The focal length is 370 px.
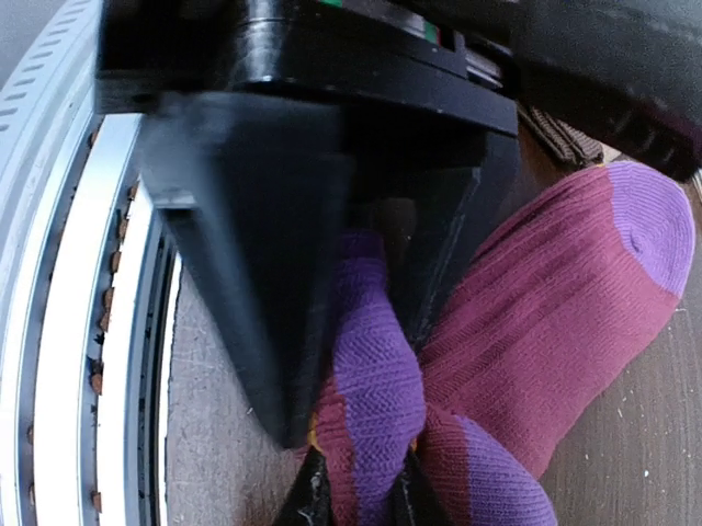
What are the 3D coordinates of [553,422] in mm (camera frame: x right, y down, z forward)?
(70, 57, 111)

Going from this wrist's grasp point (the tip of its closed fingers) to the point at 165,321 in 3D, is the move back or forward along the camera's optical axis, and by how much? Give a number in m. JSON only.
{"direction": "forward", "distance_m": 0.023}

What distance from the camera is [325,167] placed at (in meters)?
0.050

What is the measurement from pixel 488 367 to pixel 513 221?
0.059 metres

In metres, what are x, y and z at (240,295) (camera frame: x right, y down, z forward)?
(-0.017, 0.005, 0.054)

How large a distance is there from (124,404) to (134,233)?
61mm

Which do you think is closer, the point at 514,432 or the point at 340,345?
the point at 340,345

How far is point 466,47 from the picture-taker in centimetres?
6.9

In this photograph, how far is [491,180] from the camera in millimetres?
84

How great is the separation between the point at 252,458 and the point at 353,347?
58mm

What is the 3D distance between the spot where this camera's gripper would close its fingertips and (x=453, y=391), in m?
0.038

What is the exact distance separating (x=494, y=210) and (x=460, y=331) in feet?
0.152

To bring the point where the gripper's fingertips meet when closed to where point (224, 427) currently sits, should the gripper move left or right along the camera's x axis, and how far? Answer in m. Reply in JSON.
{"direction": "left", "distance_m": 0.043}

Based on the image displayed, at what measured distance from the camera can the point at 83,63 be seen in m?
0.142

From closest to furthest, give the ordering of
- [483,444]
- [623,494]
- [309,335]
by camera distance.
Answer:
[309,335] → [483,444] → [623,494]

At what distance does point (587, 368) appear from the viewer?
0.117m

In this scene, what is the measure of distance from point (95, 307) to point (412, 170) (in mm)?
115

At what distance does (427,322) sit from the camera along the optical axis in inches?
3.65

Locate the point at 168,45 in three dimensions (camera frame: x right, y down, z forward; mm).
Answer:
(-29, -33, 46)

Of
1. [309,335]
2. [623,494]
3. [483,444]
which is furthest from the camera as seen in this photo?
[623,494]

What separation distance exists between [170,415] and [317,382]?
62 millimetres

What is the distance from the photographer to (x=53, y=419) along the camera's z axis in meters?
0.091

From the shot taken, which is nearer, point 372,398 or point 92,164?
point 372,398

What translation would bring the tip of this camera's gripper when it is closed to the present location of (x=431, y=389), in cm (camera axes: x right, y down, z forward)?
(2.2, -1.4, 1.9)

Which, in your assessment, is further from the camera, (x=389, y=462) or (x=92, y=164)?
(x=92, y=164)

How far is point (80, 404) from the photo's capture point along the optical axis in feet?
0.314

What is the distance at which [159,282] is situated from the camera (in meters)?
0.119
